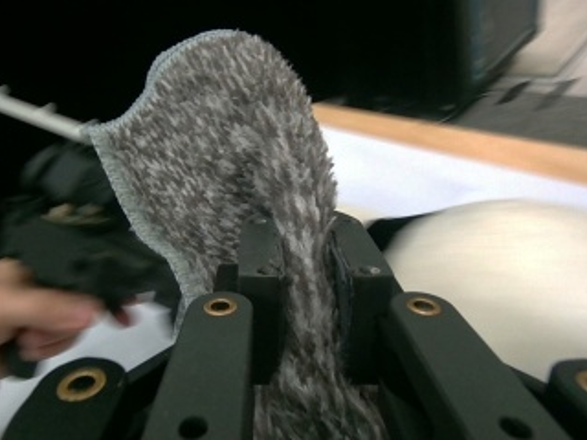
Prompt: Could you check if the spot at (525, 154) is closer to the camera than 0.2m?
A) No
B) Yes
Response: A)

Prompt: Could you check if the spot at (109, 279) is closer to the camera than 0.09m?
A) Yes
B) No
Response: B)

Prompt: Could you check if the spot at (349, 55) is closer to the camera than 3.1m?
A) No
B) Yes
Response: B)

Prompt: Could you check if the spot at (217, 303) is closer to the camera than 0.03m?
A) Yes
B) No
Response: B)

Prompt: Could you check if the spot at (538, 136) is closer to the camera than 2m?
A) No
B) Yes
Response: B)

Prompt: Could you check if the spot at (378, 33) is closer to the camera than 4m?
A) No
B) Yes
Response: B)

